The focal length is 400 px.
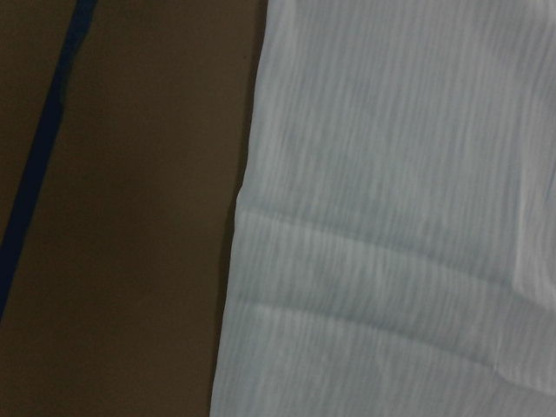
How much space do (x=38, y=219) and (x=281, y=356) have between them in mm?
134

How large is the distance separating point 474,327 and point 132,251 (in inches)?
6.94

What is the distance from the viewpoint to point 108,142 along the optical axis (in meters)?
0.197

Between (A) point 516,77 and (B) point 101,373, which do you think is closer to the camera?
(B) point 101,373

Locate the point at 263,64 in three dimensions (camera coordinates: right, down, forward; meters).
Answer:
(-0.007, -0.074, 0.204)

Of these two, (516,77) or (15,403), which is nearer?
(15,403)

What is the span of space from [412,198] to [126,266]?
0.146m

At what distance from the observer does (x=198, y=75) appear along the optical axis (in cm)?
20.2

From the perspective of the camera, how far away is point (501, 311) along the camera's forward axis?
0.209 m

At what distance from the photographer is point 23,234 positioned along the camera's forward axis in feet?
0.628

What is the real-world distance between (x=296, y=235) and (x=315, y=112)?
0.064 m

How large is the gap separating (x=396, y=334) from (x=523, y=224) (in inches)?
3.49

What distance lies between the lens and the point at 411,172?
20.9 cm

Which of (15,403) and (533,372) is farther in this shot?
(533,372)

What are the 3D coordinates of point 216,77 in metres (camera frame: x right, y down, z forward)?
(-0.031, -0.067, 0.203)

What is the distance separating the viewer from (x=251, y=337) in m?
0.197

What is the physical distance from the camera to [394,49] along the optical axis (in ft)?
0.692

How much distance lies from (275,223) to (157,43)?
0.107 m

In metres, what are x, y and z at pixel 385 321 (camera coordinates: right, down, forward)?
(0.054, 0.056, 0.204)

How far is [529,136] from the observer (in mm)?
215

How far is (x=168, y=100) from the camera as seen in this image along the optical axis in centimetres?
20.0
